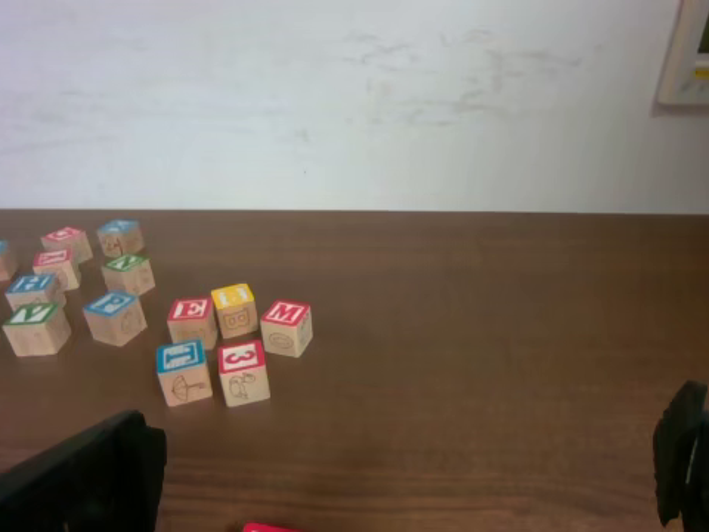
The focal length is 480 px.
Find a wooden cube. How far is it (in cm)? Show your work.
Position in the image: (114, 315)
Edges: (90, 331), (141, 306)
Span in pixels = √((141 − 90)² + (331 − 306)²) = 57 px
True span ≈ 4.3 cm
Depth = focal length × true span ÷ span in pixels = 480 × 4.3 ÷ 57 = 36.2 cm
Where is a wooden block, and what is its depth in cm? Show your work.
Position in the image: (288, 318)
Edges: (287, 302), (287, 355)
Span in pixels = 355 − 302 = 53 px
True span ≈ 4.1 cm
Depth = focal length × true span ÷ span in pixels = 480 × 4.1 ÷ 53 = 37.1 cm
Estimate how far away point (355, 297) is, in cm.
45.1
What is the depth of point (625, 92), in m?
0.557
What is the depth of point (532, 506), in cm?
26.7
